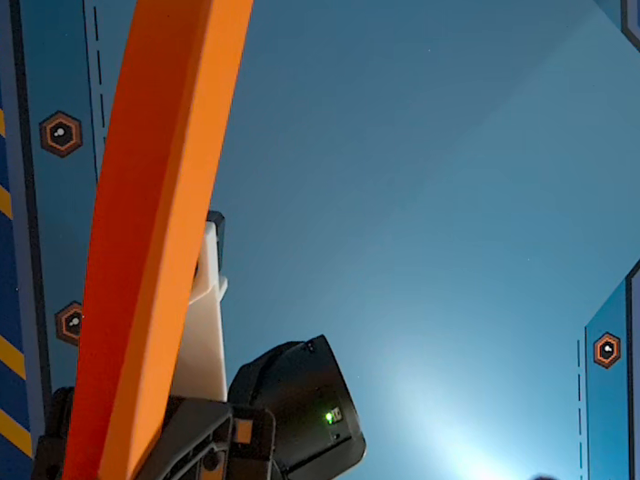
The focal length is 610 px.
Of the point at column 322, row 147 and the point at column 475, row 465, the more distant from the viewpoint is the point at column 475, row 465.
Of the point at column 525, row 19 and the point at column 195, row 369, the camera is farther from the point at column 525, row 19.
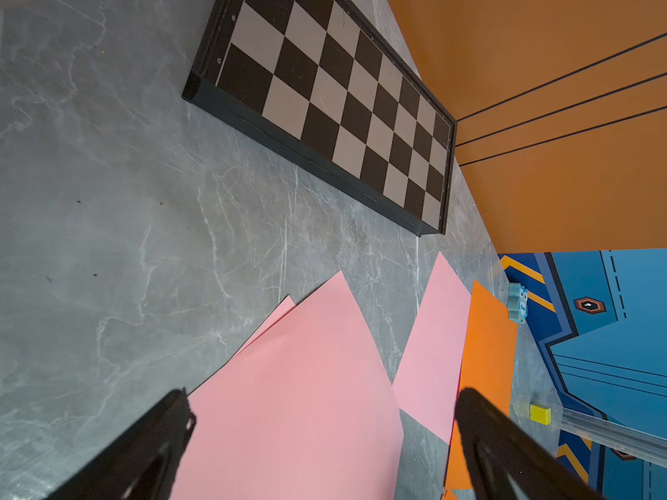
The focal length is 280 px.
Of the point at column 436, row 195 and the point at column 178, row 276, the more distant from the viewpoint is the point at column 436, row 195.
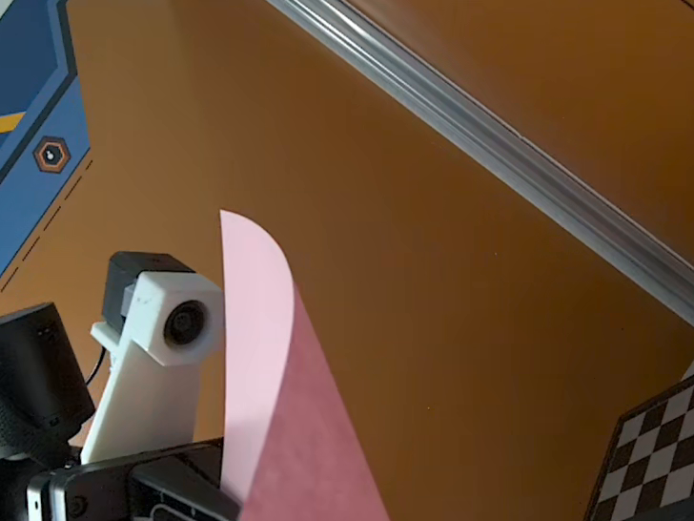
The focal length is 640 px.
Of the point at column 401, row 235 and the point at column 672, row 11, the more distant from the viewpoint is the point at column 401, row 235.
